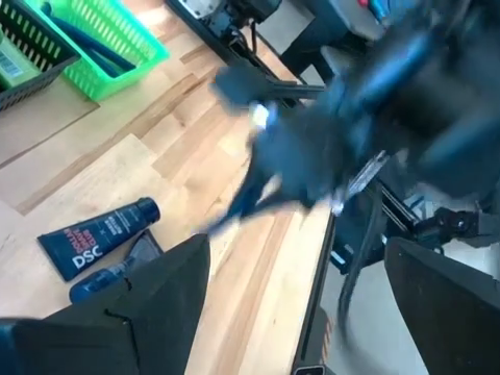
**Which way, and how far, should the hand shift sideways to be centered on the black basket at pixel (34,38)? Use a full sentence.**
Measured sideways from the fingers, the position of the black basket is 24.6 centimetres to the left.

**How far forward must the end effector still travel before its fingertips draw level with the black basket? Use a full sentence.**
The gripper's remaining advance to be level with the black basket is 27.0 centimetres.

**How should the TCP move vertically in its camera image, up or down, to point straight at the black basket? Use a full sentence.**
In the gripper's camera frame, the direction toward the black basket is up.

